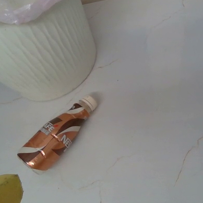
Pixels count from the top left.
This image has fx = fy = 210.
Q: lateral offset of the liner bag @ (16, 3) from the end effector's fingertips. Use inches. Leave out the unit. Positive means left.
4.8

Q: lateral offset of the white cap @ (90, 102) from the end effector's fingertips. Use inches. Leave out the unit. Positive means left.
2.3

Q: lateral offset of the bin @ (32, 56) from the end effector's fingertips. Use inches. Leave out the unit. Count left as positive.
5.5

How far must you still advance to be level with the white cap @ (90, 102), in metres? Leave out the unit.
0.286

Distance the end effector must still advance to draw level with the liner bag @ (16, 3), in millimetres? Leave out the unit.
197

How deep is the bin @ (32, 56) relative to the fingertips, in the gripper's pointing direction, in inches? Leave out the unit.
9.9

